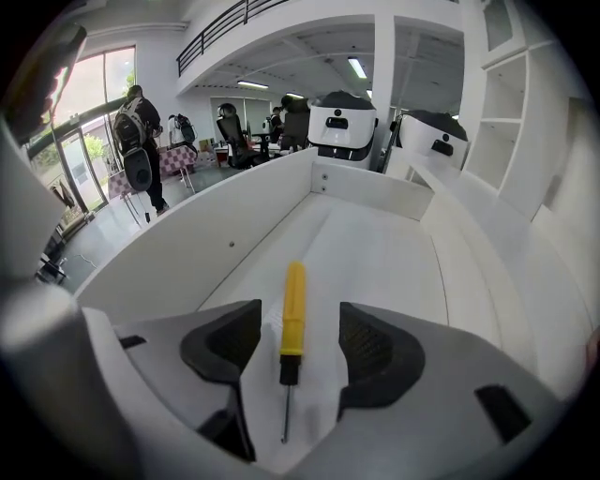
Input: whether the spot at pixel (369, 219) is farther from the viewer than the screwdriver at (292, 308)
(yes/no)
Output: Yes
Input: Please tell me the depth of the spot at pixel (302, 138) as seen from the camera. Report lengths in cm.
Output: 143.4 cm
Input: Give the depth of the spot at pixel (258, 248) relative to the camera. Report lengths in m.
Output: 0.211 m
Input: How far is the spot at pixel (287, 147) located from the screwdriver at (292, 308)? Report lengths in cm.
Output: 187.6 cm
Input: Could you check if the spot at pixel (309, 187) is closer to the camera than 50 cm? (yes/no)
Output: Yes
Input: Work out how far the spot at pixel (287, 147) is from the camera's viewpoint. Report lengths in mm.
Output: 1597 mm
